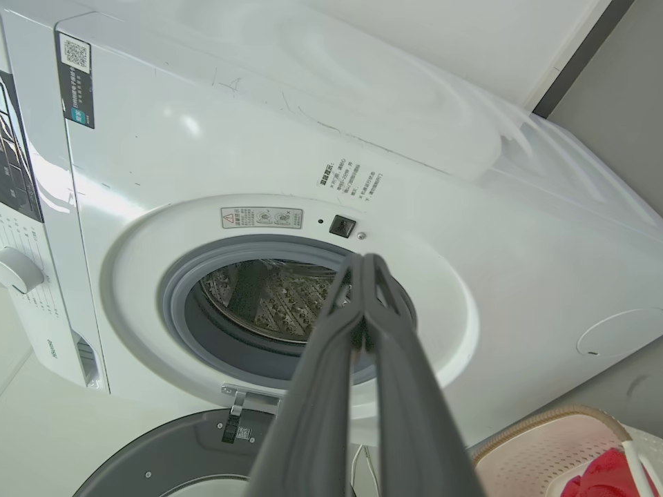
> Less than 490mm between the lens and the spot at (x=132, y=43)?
yes
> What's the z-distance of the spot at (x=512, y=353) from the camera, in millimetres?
Its depth is about 443mm.
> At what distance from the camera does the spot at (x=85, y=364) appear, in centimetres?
Maybe 55.4cm.
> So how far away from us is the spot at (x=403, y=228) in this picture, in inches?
12.4in from the camera.
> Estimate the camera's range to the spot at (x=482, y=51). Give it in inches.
Roughly 28.5in from the viewpoint.
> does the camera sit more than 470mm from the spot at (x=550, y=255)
no
